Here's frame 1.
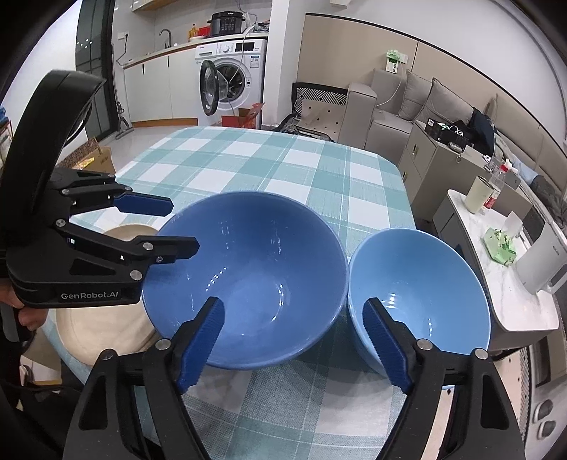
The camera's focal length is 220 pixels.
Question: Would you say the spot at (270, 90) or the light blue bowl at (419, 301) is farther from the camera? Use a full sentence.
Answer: Between the spot at (270, 90) and the light blue bowl at (419, 301), the object deeper in the scene is the spot at (270, 90).

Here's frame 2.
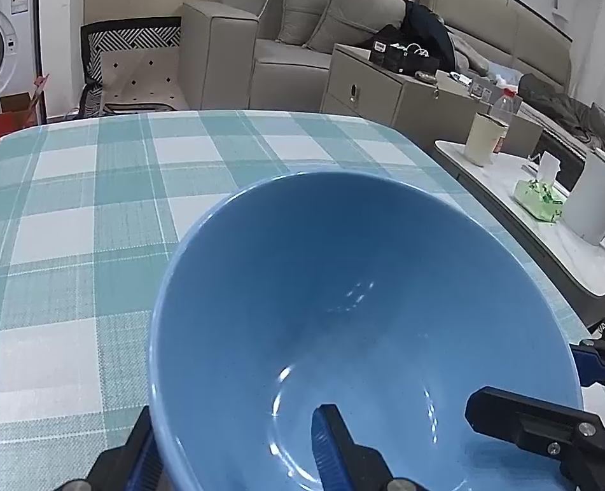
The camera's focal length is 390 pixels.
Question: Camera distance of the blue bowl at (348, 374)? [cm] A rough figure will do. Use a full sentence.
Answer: The distance from the camera to the blue bowl at (348, 374) is 18cm.

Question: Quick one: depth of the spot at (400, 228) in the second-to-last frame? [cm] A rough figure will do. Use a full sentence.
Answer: The image puts the spot at (400, 228) in the second-to-last frame at a depth of 21cm.

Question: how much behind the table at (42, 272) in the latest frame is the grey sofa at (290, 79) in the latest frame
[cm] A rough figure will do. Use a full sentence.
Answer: The distance from the camera to the grey sofa at (290, 79) in the latest frame minus the distance to the table at (42, 272) in the latest frame comes out to 120cm.

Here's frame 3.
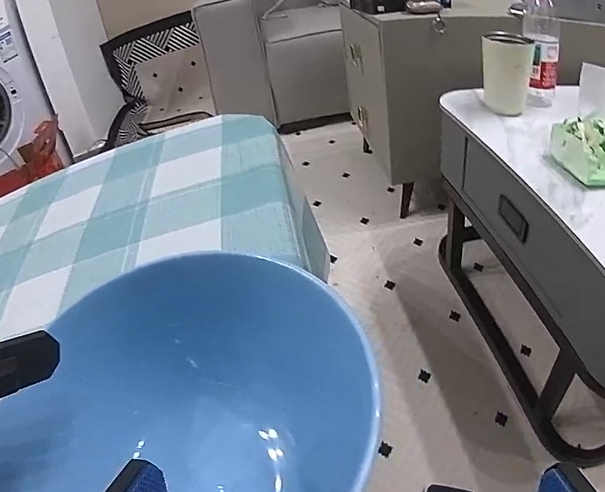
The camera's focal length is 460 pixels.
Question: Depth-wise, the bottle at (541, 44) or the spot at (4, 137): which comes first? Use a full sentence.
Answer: Checking the bottle at (541, 44) against the spot at (4, 137), the one with less depth is the bottle at (541, 44).

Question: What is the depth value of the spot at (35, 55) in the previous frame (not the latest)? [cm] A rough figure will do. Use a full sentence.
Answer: The depth of the spot at (35, 55) in the previous frame (not the latest) is 118cm.

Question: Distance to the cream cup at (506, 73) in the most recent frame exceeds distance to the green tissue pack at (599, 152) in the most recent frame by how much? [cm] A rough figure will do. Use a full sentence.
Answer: Subtracting the depth of the green tissue pack at (599, 152) in the most recent frame from that of the cream cup at (506, 73) in the most recent frame gives 15cm.

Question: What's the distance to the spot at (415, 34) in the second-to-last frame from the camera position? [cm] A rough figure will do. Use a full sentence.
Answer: Seen from the camera, the spot at (415, 34) in the second-to-last frame lies at a depth of 168cm.

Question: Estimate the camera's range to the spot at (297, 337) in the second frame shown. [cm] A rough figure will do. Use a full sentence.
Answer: The spot at (297, 337) in the second frame shown appears at a camera distance of 18cm.

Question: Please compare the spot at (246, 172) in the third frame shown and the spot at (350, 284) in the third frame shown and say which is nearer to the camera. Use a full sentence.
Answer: Of the spot at (246, 172) in the third frame shown and the spot at (350, 284) in the third frame shown, the lower depth value goes to the spot at (246, 172) in the third frame shown.

